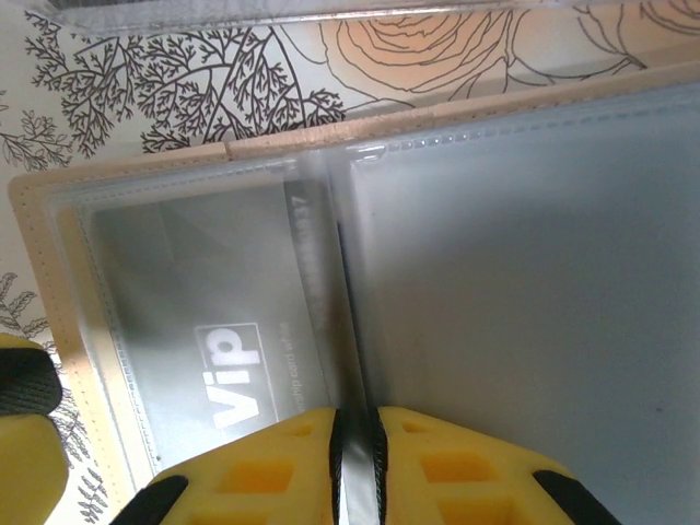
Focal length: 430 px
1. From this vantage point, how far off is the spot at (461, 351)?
~3.3 inches
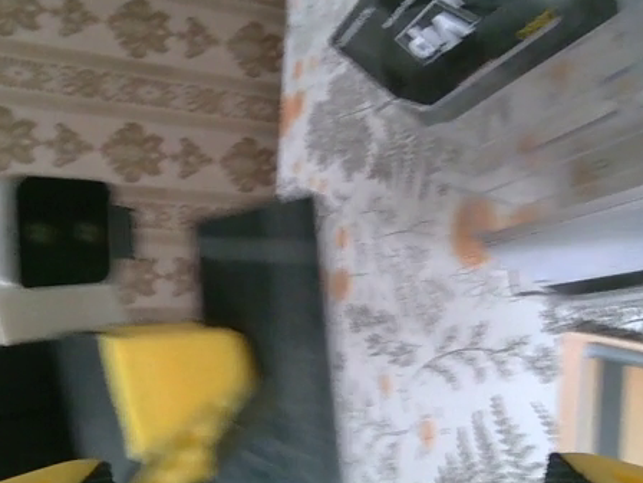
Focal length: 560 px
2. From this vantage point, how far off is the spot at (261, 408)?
~5.9 inches
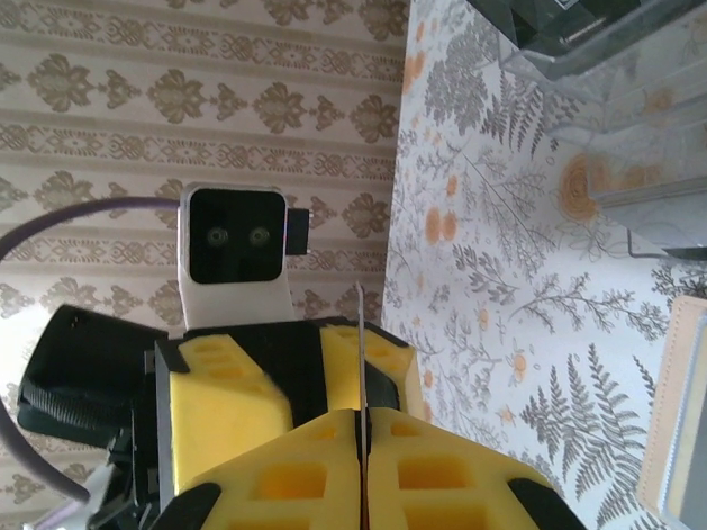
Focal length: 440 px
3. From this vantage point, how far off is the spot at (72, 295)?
~23.4 inches
